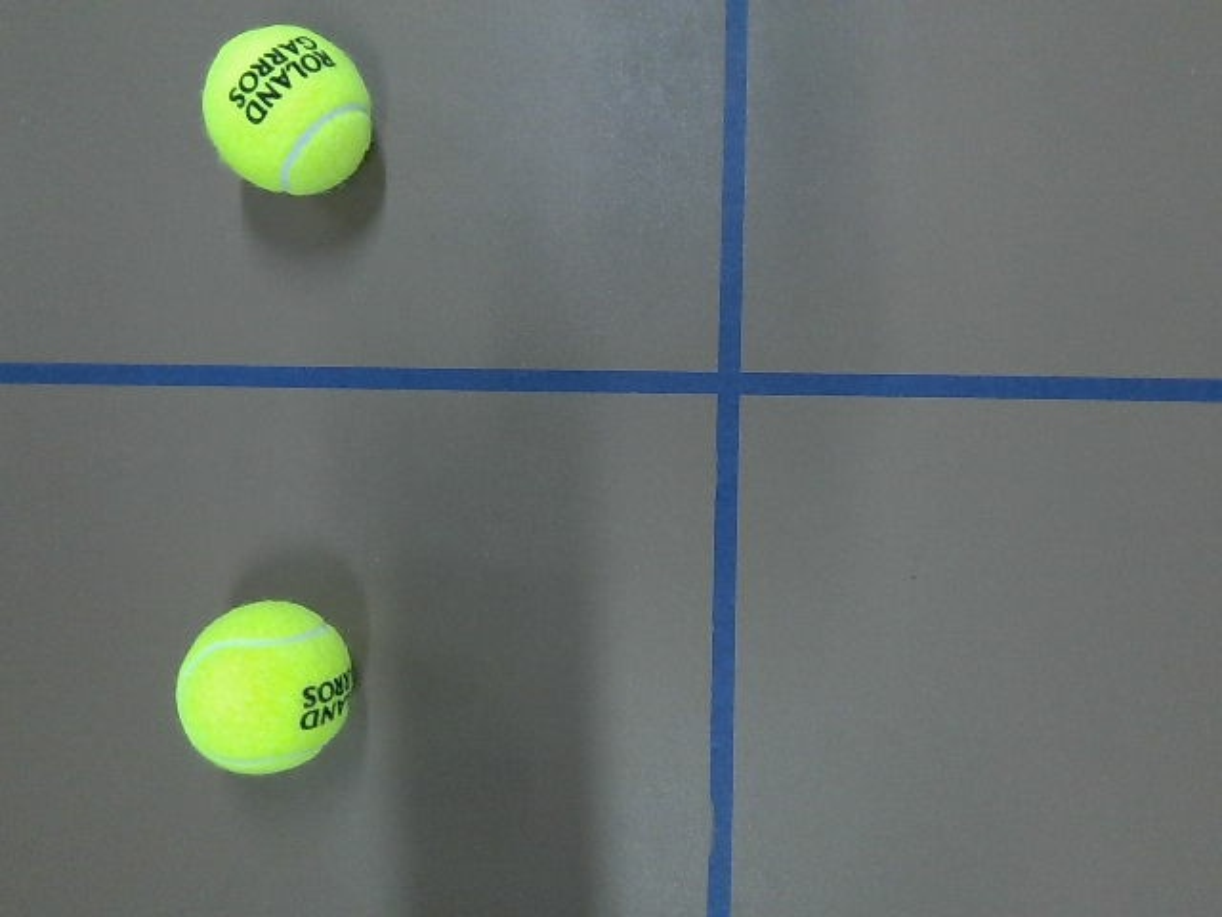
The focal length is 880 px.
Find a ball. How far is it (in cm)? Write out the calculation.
Position in the image: (264, 673)
Opposite edges: (238, 607), (291, 767)
Size in pixels = √((291 - 238)² + (767 - 607)²) = 169 px
Actual size ≈ 6.7 cm
Depth = focal length · actual size / size in pixels = 880 · 6.7 / 169 = 34.9 cm
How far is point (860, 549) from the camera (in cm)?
38.9
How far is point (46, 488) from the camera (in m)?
0.415
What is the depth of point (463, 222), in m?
0.410
